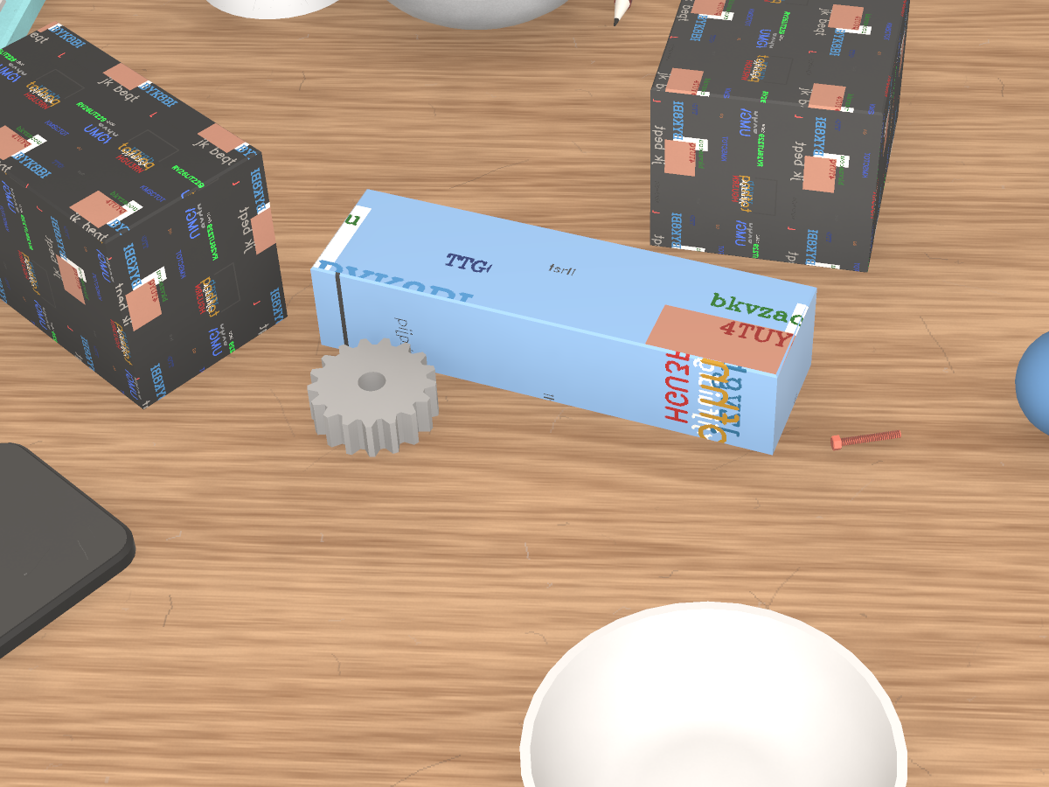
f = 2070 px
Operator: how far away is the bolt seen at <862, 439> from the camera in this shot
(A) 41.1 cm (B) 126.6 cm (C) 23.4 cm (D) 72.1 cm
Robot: D
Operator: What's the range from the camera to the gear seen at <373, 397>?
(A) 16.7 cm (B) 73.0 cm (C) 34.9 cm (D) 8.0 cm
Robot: B
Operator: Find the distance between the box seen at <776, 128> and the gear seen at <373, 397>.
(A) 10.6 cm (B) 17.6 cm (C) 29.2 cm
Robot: B
